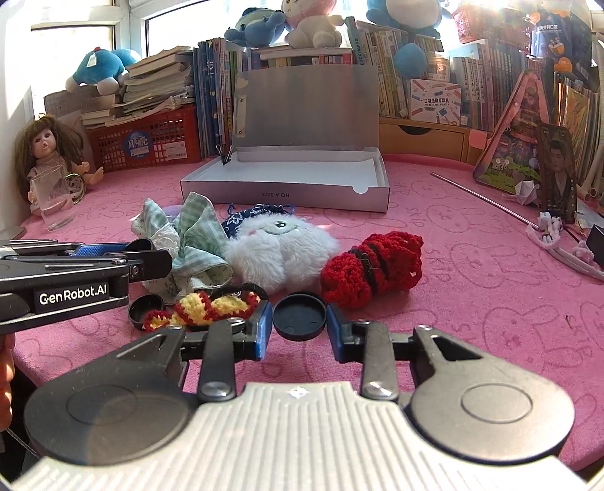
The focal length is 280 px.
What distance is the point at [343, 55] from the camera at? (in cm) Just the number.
51.0

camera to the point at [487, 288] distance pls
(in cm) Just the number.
22.1

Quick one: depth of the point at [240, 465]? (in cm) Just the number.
3.5

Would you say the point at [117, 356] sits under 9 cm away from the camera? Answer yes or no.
yes

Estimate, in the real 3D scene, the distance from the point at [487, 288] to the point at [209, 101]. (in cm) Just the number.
64.5

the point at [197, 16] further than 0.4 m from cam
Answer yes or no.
yes

